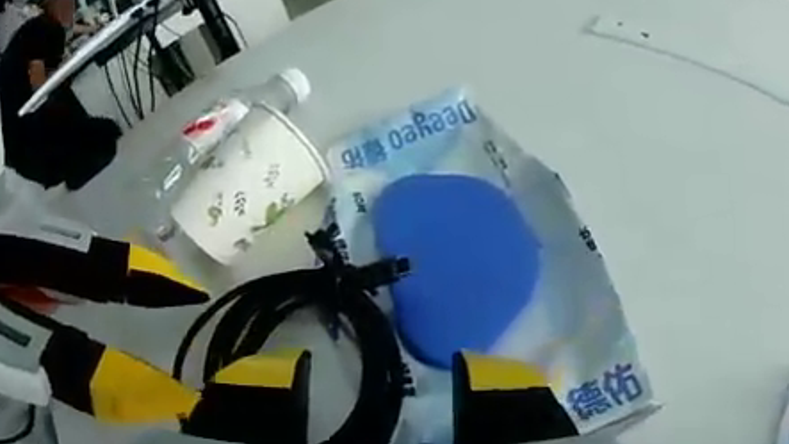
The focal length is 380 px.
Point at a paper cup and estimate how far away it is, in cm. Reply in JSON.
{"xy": [264, 166], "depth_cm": 19.2}
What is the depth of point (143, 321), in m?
0.203
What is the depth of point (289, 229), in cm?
22.4
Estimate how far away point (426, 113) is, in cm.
23.4
